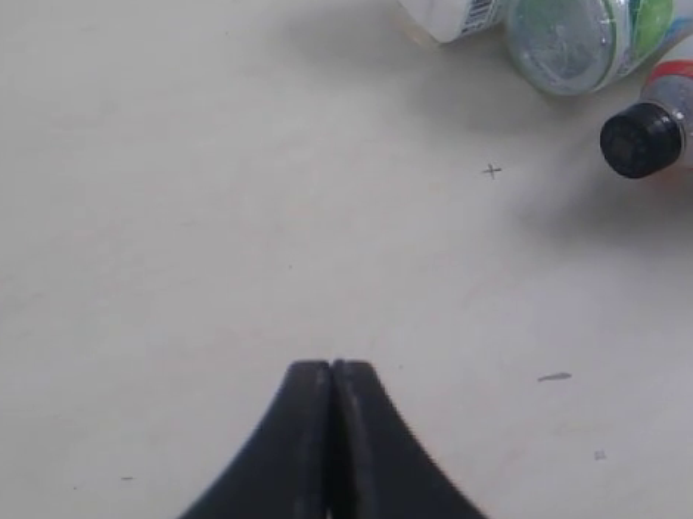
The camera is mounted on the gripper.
- The point at (124,429): more than 0.6m from the lens or not? (yes/no)
= no
- Which is nearer in depth, the point at (687,503) or the bottles at pixel (571,16)?
= point at (687,503)
- What distance is the point at (331,460) from the camera at in meters?
= 0.099
